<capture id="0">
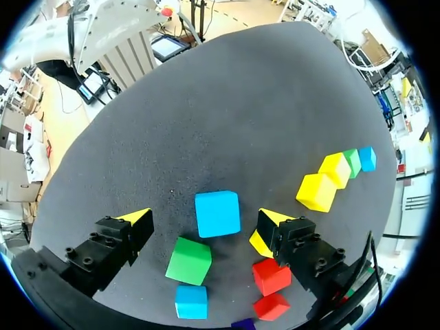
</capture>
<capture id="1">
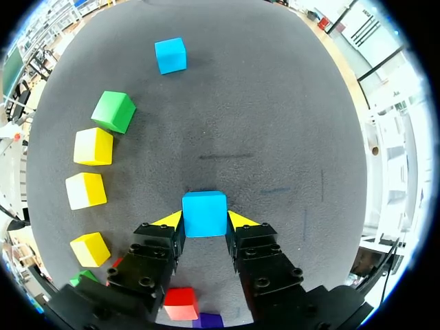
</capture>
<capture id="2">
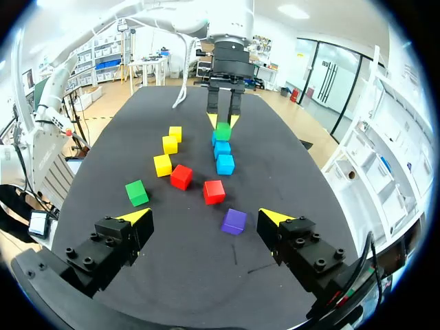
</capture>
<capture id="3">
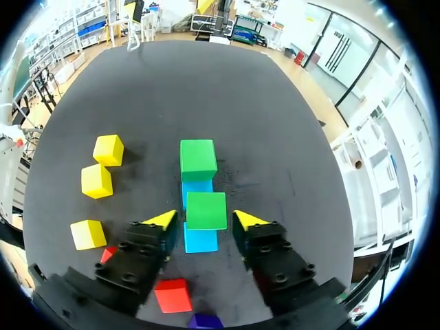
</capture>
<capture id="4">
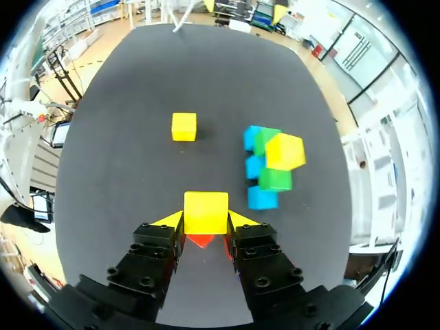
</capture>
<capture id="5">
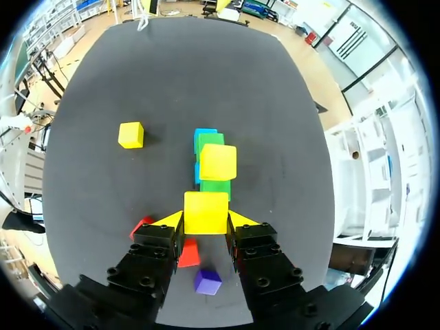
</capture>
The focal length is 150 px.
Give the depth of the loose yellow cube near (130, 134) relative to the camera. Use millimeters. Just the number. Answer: 176
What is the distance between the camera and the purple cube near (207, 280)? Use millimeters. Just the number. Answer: 146
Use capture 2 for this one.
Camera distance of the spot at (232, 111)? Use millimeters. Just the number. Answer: 302
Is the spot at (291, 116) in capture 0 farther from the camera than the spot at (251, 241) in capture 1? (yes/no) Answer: yes
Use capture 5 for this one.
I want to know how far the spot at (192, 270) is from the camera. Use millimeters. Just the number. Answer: 172
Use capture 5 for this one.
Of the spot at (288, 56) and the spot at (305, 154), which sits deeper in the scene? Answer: spot at (288, 56)
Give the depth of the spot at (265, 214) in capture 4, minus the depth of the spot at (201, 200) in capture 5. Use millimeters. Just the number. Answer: 79
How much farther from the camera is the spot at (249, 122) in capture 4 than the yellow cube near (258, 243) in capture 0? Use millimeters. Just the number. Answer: 131
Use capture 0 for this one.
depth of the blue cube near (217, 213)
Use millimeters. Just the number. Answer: 93
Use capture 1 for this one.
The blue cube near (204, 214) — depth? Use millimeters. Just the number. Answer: 95
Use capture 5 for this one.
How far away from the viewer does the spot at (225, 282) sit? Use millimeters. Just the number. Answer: 173
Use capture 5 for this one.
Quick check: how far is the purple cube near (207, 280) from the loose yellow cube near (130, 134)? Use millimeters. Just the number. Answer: 227
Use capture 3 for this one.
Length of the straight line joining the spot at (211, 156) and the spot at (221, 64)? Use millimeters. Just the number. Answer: 319
